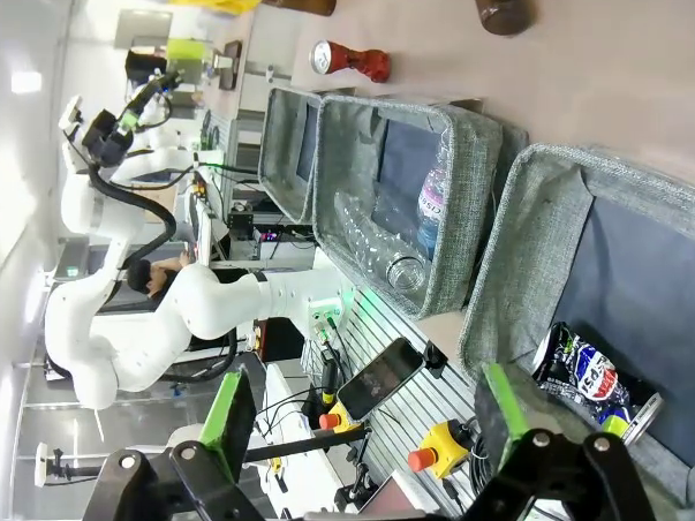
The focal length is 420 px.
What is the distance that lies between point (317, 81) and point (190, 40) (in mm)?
5086

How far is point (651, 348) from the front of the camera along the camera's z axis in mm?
276

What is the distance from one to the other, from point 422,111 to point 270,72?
85.14 inches

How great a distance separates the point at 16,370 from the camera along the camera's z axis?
113.73 inches

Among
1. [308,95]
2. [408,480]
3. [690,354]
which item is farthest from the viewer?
[408,480]

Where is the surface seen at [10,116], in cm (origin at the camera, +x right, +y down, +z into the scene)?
(-309.6, -133.6, 279.3)

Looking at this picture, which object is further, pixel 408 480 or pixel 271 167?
pixel 271 167

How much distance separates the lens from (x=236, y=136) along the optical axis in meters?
2.16

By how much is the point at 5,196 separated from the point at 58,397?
1863 millimetres

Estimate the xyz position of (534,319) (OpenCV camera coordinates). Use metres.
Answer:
(0.186, 0.059, 0.386)

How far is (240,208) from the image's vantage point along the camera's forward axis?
2475mm

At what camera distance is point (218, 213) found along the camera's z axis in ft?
8.27

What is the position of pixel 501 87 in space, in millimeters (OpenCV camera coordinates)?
(173, -196, 422)

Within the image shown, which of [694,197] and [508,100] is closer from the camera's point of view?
[694,197]

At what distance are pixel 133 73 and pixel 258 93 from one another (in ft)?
9.25

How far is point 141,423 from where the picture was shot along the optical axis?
9.860 ft

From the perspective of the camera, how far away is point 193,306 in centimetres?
87.1

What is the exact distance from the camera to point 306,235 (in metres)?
2.66

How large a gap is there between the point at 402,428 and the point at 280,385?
50.8 centimetres

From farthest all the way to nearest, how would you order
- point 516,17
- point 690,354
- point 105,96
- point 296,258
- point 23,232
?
point 105,96 > point 23,232 > point 296,258 > point 516,17 > point 690,354

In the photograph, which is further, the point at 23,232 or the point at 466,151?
the point at 23,232

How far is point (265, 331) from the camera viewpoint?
2400 mm

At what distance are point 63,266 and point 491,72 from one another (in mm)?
5189
